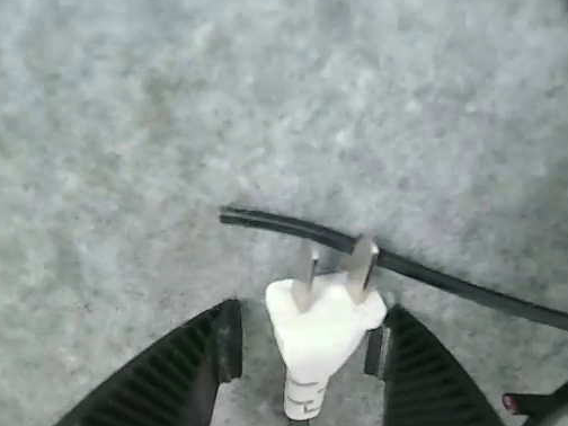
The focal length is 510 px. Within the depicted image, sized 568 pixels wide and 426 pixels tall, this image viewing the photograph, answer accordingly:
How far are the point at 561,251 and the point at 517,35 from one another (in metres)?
0.046

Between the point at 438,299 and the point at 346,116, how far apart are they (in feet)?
0.155

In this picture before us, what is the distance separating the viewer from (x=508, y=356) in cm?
12.0

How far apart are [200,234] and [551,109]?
0.073 metres

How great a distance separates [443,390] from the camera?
95mm

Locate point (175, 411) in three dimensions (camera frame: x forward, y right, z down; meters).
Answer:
(0.091, -0.020, 0.036)

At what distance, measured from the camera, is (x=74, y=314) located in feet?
0.400

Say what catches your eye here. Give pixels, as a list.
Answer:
- black cable (441, 280)

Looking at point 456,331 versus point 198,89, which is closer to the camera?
point 198,89

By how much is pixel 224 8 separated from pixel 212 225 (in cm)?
4.3

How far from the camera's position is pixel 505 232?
10.6cm

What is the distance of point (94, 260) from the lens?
115 millimetres

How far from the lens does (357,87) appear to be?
95 mm

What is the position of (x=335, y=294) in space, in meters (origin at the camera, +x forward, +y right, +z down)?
(0.116, 0.012, 0.019)

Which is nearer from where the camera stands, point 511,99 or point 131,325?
point 511,99

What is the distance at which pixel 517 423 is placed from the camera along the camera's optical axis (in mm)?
130

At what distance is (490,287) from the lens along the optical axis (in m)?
0.113
